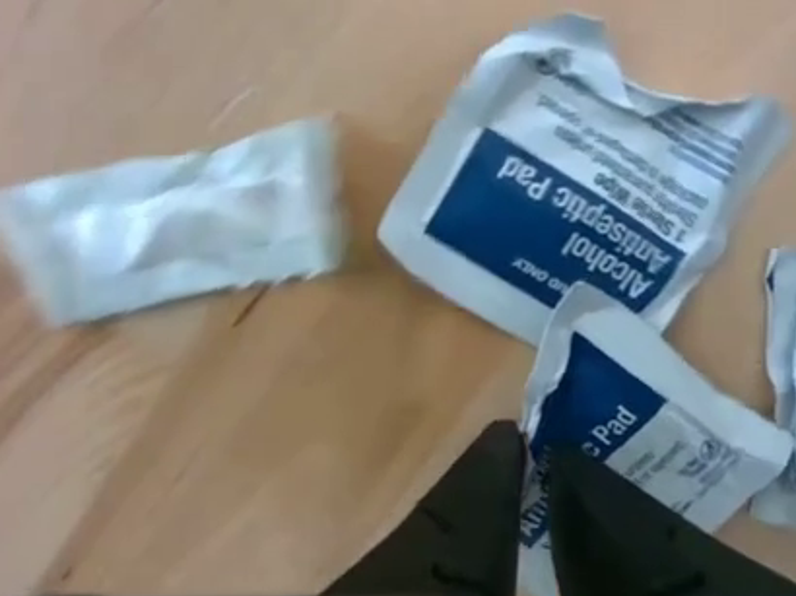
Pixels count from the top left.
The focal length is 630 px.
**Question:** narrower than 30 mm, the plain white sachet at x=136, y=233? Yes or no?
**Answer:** Yes

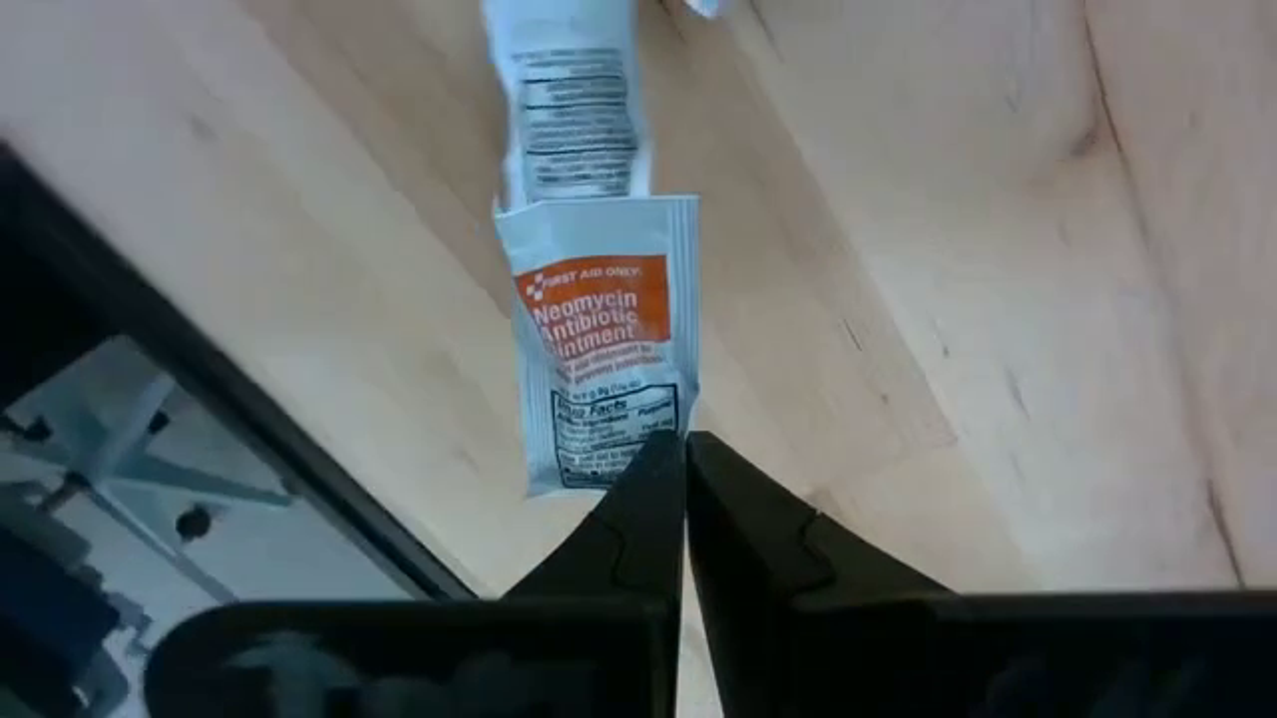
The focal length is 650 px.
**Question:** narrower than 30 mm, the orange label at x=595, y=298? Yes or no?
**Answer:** Yes

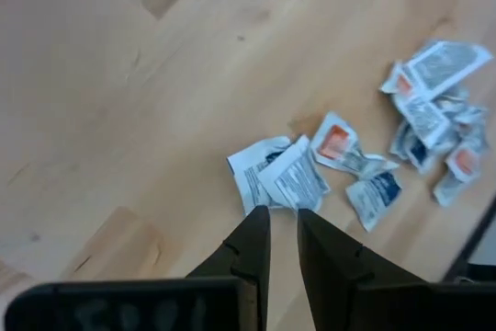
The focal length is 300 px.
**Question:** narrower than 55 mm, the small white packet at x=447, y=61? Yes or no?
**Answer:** Yes

